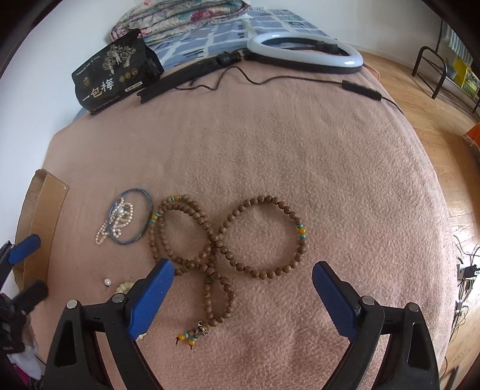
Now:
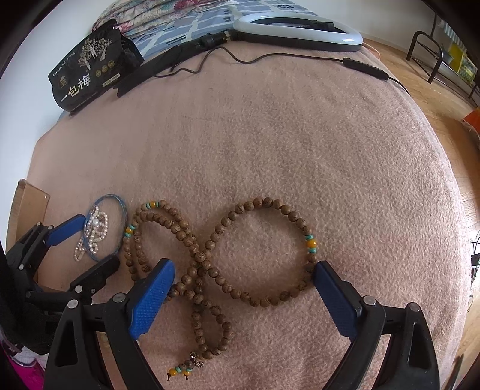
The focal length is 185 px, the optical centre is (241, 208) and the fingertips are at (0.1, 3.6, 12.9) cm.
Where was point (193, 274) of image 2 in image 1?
[208, 250]
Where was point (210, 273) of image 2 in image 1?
[221, 250]
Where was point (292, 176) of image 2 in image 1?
[288, 181]
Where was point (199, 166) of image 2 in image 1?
[216, 169]
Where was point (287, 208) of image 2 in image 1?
[283, 203]
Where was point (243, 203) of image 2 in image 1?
[249, 199]
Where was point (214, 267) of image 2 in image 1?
[225, 246]
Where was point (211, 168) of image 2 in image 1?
[226, 172]
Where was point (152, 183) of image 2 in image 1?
[176, 180]
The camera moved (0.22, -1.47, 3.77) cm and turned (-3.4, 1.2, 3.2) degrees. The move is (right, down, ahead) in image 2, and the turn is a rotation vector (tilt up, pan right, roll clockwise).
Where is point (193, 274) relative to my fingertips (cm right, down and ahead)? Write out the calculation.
Same point in image 1: (208, 250)
Lens distortion: small
With the camera's turn undone = (208, 250) rotated by (3.4, -1.2, -3.2) degrees = (206, 241)
Parallax in y = 241 - 274 = -33 px
Pixels from centre = 241 - 208 = 33 px
Depth = (focal length * move down - pixels from centre * move ahead) / parallax = (185 * (-1.47) - 33 * 3.77) / (-33) = (-271.95 - 124.41) / (-33) = -396.36 / (-33) = 12.0 cm
Right of the camera ≈ -3.3 cm
Down from the camera ≈ 4.6 cm
Offset = (right, down, depth) - fingertips = (-3.3, 4.6, 12.0) - (0.1, 3.6, 12.9) = (-3.4, 1.0, -0.9) cm
If I closed now, would that point be between the fingertips? maybe
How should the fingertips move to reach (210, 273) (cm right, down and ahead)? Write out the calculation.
Same point in image 1: (221, 250)
Lens distortion: small
With the camera's turn undone = (221, 250) rotated by (3.4, -1.2, -3.2) degrees = (219, 240)
Parallax in y = 240 - 273 = -33 px
Pixels from centre = 240 - 208 = 32 px
Depth = (focal length * move down - pixels from centre * move ahead) / parallax = (185 * (-1.47) - 32 * 3.77) / (-33) = (-271.95 - 120.64) / (-33) = -392.59 / (-33) = 11.9 cm
Right of the camera ≈ -2.1 cm
Down from the camera ≈ 4.4 cm
Offset = (right, down, depth) - fingertips = (-2.1, 4.4, 11.9) - (0.1, 3.6, 12.9) = (-2.2, 0.8, -1.0) cm
If I closed now, would that point be between the fingertips? maybe
